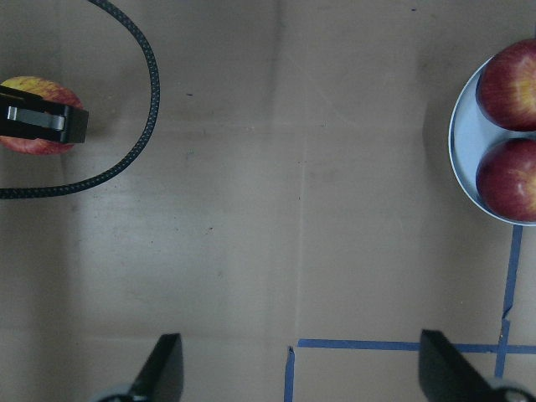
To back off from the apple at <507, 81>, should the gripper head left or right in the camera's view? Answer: left
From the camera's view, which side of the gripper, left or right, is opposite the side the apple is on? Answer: left
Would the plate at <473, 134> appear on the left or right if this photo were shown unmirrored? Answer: right
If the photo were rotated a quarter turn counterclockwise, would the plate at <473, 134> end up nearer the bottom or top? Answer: top
